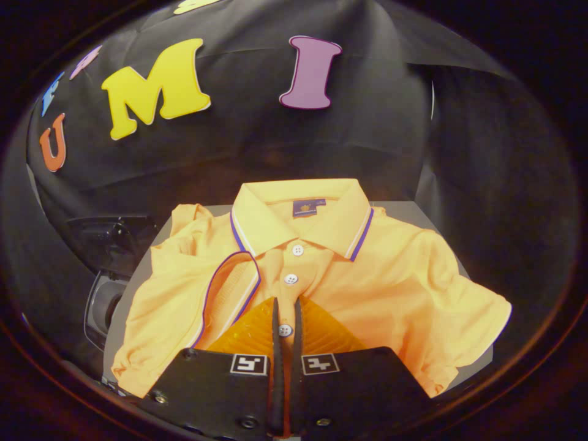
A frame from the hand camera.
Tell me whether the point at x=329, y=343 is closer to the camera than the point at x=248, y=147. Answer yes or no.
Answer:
Yes
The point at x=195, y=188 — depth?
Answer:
Estimated at 57.9 cm.
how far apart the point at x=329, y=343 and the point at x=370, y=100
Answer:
About 59.7 cm, straight-line.
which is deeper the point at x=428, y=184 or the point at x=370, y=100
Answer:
The point at x=428, y=184 is the more distant one.
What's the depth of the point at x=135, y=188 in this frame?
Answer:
Around 55.0 cm.
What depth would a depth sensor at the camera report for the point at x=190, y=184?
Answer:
Roughly 56.8 cm.
